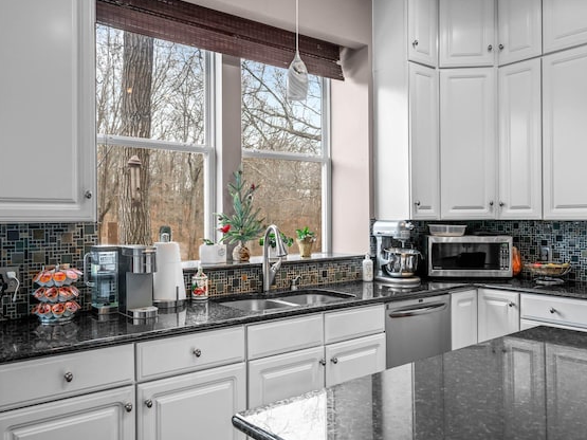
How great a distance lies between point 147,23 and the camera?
269 centimetres

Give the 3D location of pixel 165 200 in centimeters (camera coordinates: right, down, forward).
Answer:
(-76, -12, 290)

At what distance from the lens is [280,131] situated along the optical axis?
3.49 meters

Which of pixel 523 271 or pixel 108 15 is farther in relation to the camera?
pixel 523 271

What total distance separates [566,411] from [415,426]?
0.33m

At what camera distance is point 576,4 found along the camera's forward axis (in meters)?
3.12

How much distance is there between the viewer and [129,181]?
2752 mm

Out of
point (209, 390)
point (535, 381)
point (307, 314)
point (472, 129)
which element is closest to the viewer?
point (535, 381)

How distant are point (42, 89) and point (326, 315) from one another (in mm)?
1627

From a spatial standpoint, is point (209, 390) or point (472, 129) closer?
point (209, 390)

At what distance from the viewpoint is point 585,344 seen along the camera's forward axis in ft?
5.08

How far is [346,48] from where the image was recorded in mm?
3686

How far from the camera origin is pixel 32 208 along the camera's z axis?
6.29 ft

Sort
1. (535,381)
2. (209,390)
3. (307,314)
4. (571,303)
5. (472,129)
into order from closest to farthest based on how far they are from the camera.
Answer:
(535,381)
(209,390)
(307,314)
(571,303)
(472,129)

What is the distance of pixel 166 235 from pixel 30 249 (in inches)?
23.8

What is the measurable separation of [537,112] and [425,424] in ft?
9.61

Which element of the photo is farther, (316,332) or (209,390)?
(316,332)

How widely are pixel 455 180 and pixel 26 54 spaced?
109 inches

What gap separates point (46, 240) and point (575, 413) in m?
2.09

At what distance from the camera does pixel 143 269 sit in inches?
84.2

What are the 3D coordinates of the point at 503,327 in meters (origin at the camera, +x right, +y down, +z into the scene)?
(1.35, 0.69, 3.19)

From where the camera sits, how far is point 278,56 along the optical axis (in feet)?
10.8

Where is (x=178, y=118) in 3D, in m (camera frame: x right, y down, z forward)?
(-0.70, -0.61, 2.97)
